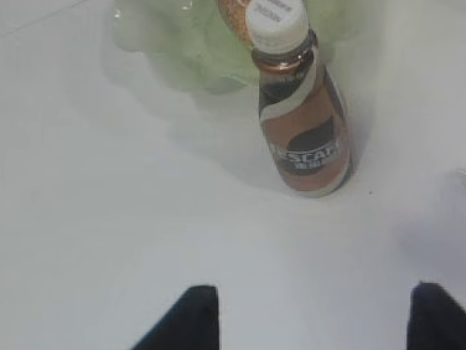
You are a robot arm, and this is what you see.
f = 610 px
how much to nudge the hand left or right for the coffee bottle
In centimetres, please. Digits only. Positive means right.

-0.4

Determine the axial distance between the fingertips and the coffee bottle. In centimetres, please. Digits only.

23.8

